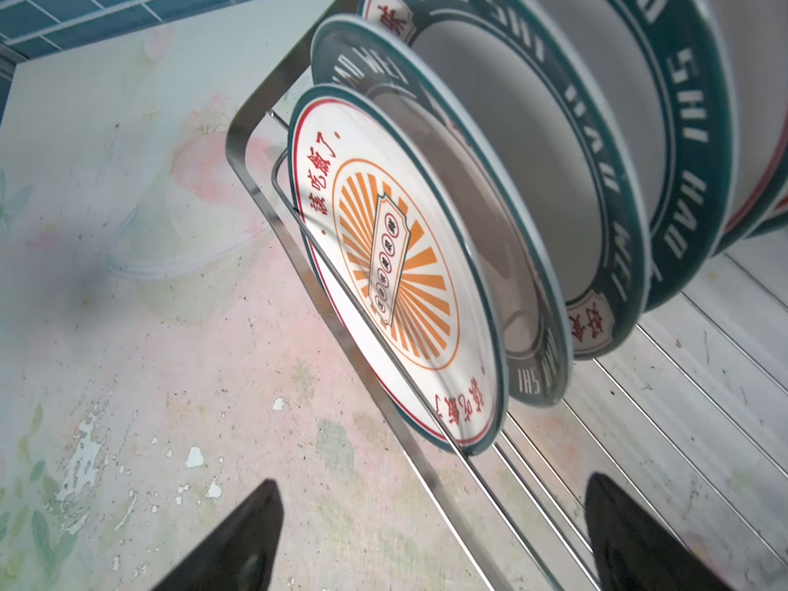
**In a per-half count of items, which half's total, right or left, does the dish rack at [745, 416] add to?**
Right.

**If a grasp were aimed at the exact centre of this view, on which side of the gripper would the dish rack at [745, 416] be, left or right?**
Right.

